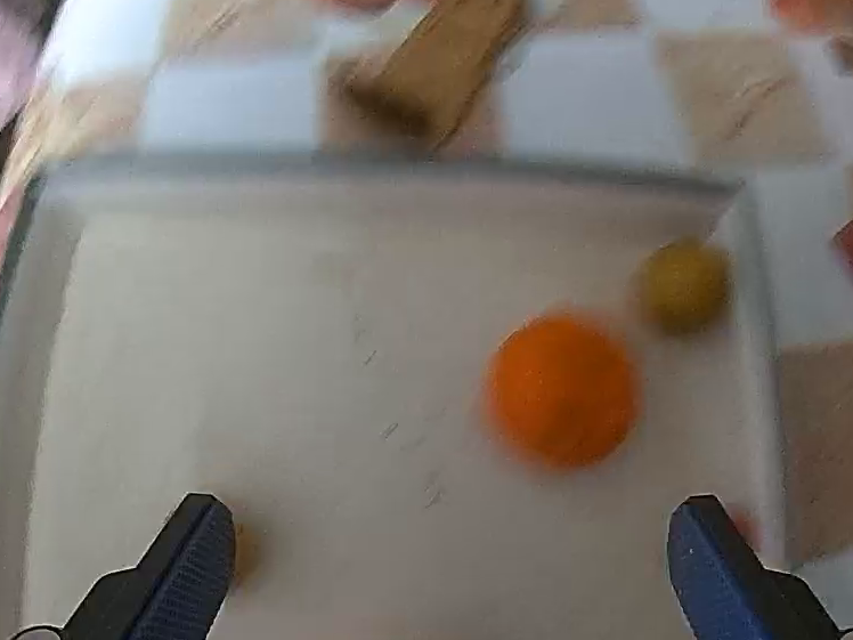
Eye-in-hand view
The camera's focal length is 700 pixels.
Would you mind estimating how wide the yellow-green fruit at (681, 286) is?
Probably around 1.1 inches.
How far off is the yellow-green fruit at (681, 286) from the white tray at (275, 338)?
4.5 inches or so.
